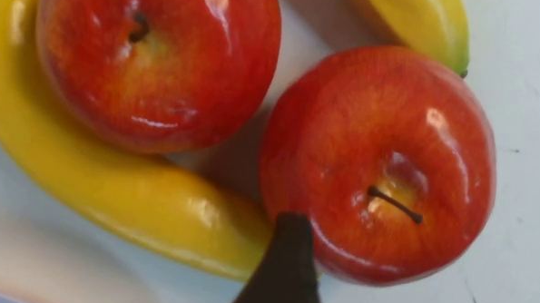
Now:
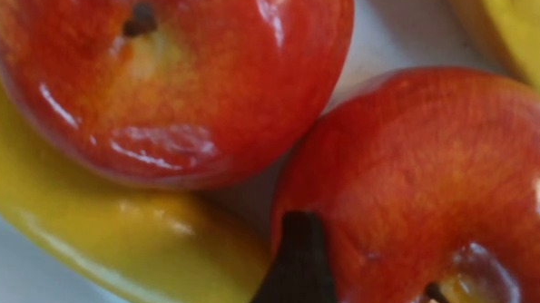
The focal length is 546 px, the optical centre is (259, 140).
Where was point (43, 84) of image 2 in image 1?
[83, 80]
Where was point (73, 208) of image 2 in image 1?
[108, 185]
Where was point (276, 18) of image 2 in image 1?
[222, 15]
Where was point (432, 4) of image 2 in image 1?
[346, 10]
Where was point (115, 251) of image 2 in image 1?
[141, 213]
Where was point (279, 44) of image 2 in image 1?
[226, 35]
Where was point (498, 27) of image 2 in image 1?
[382, 14]
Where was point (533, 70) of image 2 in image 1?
[411, 39]
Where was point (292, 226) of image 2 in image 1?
on the gripper
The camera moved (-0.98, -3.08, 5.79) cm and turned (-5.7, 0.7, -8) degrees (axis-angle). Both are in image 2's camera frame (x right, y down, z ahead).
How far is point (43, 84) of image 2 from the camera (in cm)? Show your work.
Match in image 1: (83, 80)
Lens distortion: small
Corrected for the turn = (83, 80) rotated by (5.7, -0.7, 8) degrees = (86, -1)
Parallax in y = -1 - 84 = -85 px
Pixels from centre = -1 - 140 = -141 px
Depth = (focal length * move down - pixels from centre * move ahead) / parallax = (546 * (-3.08) - (-141) * 5.79) / (-85) = (-1681.68 - (-816.39)) / (-85) = -865.29 / (-85) = 10.2 cm
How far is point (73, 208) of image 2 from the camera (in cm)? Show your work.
Match in image 1: (108, 185)
Lens distortion: small
Corrected for the turn = (108, 185) rotated by (5.7, -0.7, 8) degrees = (100, 109)
Parallax in y = 109 - 208 = -99 px
Pixels from centre = 109 - 140 = -31 px
Depth = (focal length * move down - pixels from centre * move ahead) / parallax = (546 * (-3.08) - (-31) * 5.79) / (-99) = (-1681.68 - (-179.49)) / (-99) = -1502.19 / (-99) = 15.2 cm
